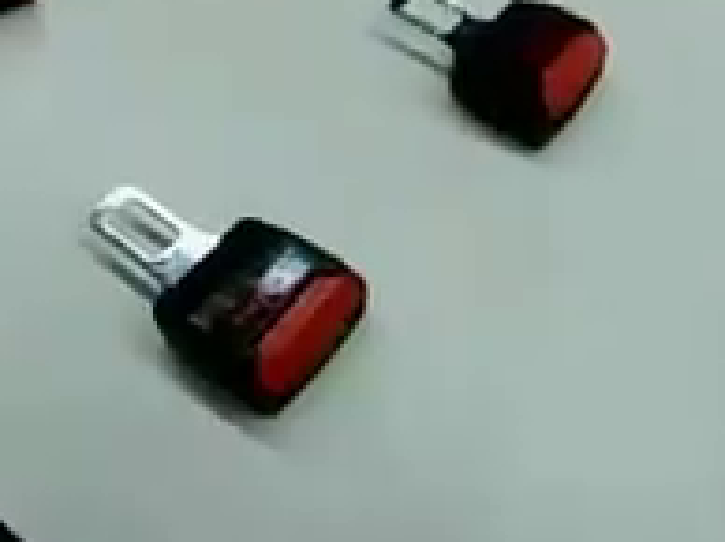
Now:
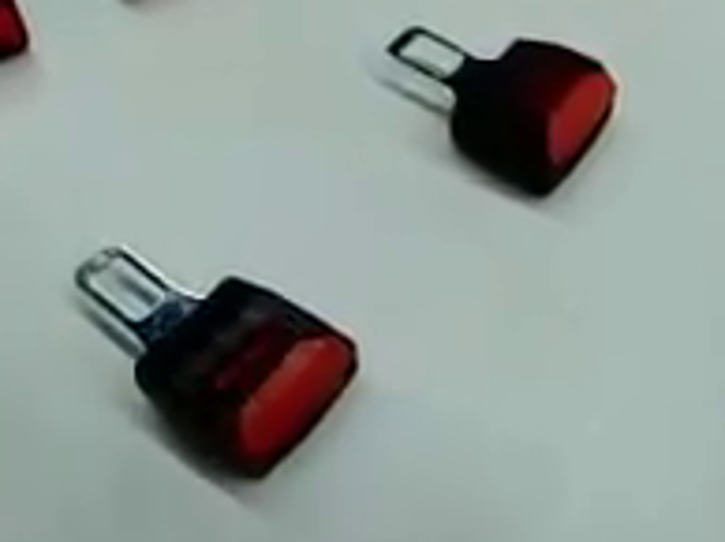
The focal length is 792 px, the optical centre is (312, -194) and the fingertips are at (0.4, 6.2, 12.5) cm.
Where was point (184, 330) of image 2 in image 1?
[199, 271]
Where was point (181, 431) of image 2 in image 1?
[196, 369]
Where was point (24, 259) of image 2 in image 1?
[35, 200]
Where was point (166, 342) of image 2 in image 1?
[181, 282]
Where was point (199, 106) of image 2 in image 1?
[206, 57]
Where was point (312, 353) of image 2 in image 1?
[325, 292]
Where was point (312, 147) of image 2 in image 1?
[316, 98]
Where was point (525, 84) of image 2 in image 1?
[520, 43]
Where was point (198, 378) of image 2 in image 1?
[213, 317]
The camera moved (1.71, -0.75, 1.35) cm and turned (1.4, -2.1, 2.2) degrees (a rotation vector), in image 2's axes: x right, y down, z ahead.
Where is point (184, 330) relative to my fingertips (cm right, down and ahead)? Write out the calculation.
In image 1: (199, 271)
Lens distortion: too large to triangulate
Depth by eye ~ 18.9 cm
Right of the camera ~ -3.7 cm
Down from the camera ~ 15.1 cm
Offset = (right, down, depth) - fingertips = (-3.7, 15.1, 18.9) - (0.4, 6.2, 12.5) = (-4.1, 8.9, 6.4) cm
Would closing now pinch that exact spot? no
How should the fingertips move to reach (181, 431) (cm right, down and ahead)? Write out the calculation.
In image 1: (196, 369)
Lens distortion: too large to triangulate
Depth by eye ~ 17.8 cm
Right of the camera ~ -3.9 cm
Down from the camera ~ 18.6 cm
Offset = (right, down, depth) - fingertips = (-3.9, 18.6, 17.8) - (0.4, 6.2, 12.5) = (-4.3, 12.4, 5.3) cm
Would closing now pinch that exact spot? no
